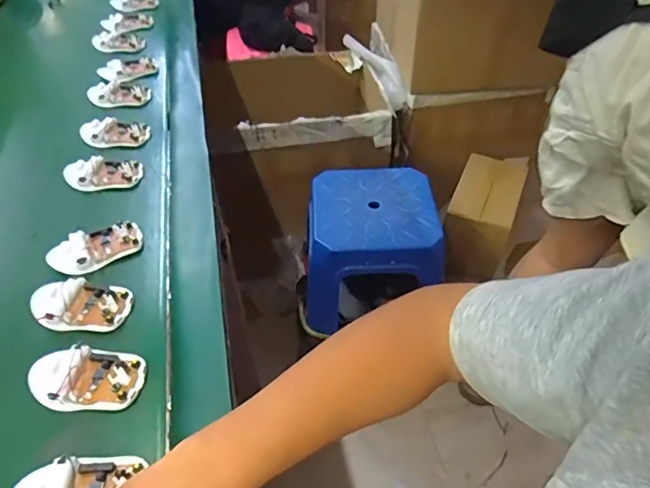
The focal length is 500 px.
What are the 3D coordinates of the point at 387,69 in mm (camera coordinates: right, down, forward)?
(172, -485, 1381)

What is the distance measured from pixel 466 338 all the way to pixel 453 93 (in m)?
1.231

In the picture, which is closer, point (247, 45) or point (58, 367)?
point (58, 367)

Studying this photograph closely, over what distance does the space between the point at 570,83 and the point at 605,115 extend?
8.0 cm

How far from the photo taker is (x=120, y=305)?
0.502 m

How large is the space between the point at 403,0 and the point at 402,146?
379 millimetres

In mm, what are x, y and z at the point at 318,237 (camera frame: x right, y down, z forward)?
(-14, -13, 1058)

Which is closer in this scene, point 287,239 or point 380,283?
point 380,283

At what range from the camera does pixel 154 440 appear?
1.361 ft

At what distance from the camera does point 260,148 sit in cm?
124.1

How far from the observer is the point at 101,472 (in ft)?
1.244

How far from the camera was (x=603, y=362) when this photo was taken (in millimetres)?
255

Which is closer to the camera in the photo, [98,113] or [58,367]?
[58,367]

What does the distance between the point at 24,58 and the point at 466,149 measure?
48.45 inches

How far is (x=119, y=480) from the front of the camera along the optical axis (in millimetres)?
371

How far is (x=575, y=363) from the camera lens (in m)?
0.259

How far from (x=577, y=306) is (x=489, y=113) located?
1308mm

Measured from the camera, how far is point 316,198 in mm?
1117

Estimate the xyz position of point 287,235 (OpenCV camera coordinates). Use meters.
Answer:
(-0.107, -0.025, 1.425)

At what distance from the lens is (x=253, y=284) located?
4.857ft

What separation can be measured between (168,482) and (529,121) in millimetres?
1445

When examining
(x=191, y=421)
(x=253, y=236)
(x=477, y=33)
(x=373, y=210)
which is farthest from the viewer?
(x=253, y=236)

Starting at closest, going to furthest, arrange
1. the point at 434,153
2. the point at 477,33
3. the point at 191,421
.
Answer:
1. the point at 191,421
2. the point at 477,33
3. the point at 434,153
